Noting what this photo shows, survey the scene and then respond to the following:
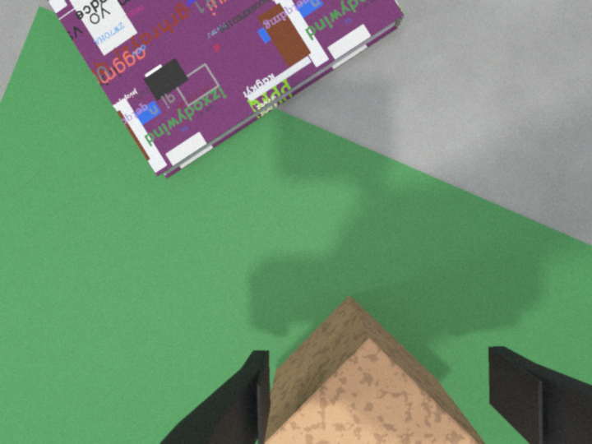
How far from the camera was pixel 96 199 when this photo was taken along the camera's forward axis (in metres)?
0.21

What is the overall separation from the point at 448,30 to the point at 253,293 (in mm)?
194

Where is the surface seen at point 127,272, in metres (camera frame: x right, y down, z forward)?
(-0.105, 0.031, 0.209)

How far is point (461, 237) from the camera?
198 millimetres

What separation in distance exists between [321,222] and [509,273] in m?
0.11

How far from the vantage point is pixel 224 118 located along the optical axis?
190mm

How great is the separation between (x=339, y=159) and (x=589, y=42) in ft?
0.52

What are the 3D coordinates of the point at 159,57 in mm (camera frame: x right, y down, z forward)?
(-78, -94, 191)

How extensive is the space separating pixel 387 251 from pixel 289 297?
0.07 meters

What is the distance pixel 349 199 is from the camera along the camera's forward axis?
201 mm

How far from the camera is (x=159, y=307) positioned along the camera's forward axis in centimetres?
20.8

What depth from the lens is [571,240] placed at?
0.20 m

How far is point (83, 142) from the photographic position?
0.21 m

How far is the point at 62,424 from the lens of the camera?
0.21 meters
